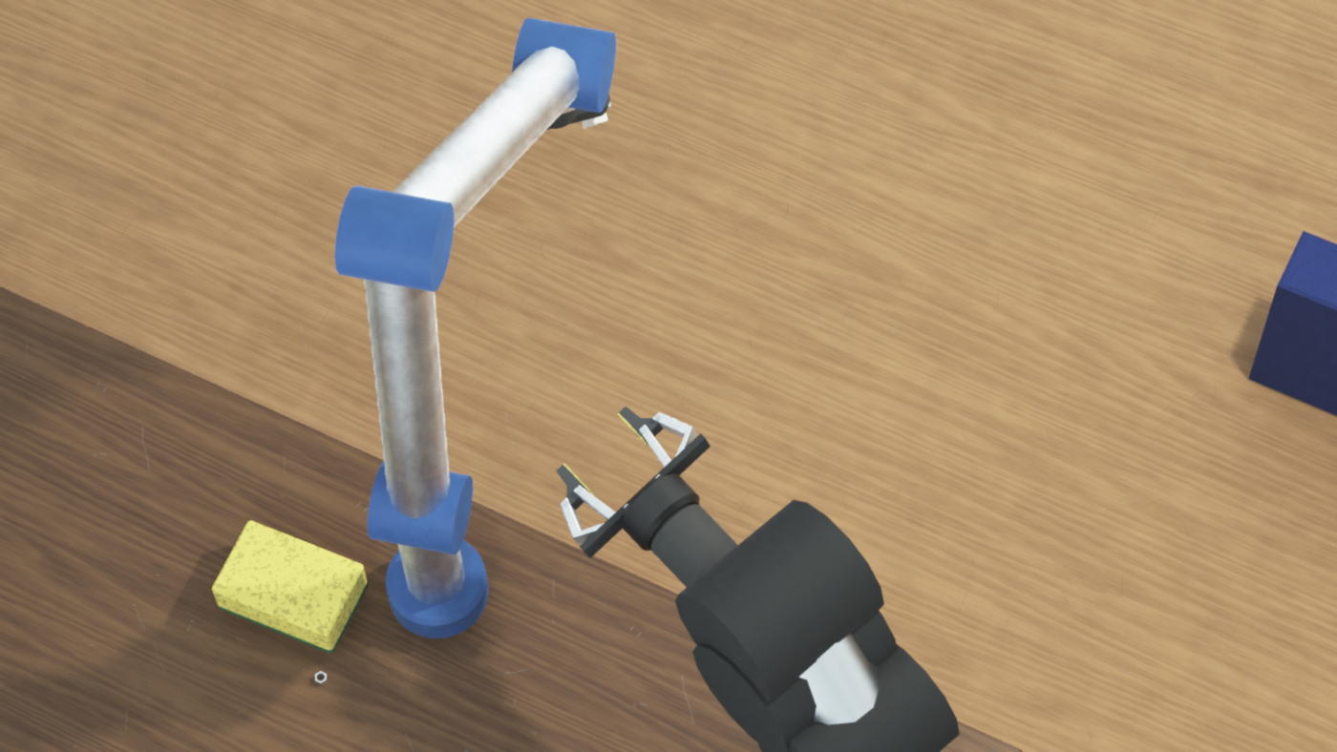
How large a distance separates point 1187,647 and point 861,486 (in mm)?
404

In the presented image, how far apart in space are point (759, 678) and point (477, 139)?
0.46 metres

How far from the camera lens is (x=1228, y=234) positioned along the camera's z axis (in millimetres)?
3704

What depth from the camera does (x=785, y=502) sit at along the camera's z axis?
3.56 metres

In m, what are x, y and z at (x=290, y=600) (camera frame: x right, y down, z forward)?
(-0.318, 0.189, 2.658)

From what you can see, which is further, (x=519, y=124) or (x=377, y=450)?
(x=377, y=450)

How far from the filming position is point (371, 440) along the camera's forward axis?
3603 millimetres

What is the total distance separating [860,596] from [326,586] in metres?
0.51

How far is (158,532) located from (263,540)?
11.0 centimetres

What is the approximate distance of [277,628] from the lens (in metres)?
2.68

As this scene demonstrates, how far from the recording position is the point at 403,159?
377.5cm

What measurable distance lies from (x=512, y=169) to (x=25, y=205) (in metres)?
0.58

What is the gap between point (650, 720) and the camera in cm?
264.4

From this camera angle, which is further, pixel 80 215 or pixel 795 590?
pixel 80 215

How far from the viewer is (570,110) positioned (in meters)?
2.58

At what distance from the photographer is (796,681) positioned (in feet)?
7.87

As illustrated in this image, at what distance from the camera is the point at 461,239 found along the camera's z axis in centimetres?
372.3

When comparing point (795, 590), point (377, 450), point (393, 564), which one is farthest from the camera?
point (377, 450)

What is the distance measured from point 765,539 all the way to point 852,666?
12.0 centimetres

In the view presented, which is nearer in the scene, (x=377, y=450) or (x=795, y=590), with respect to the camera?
(x=795, y=590)

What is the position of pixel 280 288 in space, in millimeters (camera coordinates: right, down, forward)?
(-454, -102, 3697)

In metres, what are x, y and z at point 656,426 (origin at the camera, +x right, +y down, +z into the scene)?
(-0.010, 0.040, 2.529)

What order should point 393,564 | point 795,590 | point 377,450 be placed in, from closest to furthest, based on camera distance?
1. point 795,590
2. point 393,564
3. point 377,450
